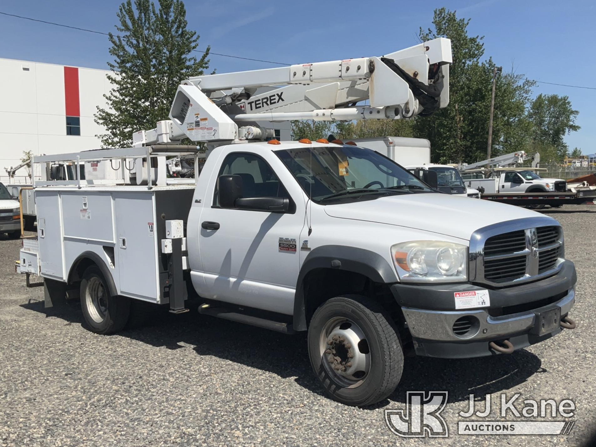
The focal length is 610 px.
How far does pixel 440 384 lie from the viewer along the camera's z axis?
5136 mm

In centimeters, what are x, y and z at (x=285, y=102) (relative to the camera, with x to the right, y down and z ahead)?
(-15, -153, 767)

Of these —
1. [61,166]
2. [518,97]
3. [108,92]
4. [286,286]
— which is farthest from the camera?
[518,97]

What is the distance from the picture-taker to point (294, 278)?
512cm

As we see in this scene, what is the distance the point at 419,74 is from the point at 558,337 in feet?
10.4

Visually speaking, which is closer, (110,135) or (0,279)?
(0,279)

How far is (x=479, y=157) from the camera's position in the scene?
131ft

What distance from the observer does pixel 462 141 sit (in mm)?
39381

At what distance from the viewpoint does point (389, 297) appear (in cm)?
478

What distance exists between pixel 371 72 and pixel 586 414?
3.86m

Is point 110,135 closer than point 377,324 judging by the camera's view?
No

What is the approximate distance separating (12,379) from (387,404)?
3.38m

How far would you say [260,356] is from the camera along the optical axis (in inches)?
237

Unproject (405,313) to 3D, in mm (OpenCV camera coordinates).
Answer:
(771, 644, 4338)

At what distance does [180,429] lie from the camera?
4331 millimetres

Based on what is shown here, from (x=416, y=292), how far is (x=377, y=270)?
1.09 ft

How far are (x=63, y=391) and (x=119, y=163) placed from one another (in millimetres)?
3444

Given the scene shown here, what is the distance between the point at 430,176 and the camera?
6495mm

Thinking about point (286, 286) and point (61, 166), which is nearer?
point (286, 286)

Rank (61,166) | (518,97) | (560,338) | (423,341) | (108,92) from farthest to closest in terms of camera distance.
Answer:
(518,97), (108,92), (61,166), (560,338), (423,341)

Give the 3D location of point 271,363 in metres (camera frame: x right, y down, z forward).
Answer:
(-0.25, 1.34, 5.78)

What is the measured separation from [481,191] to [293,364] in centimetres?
2358

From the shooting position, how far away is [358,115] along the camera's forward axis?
6634 millimetres
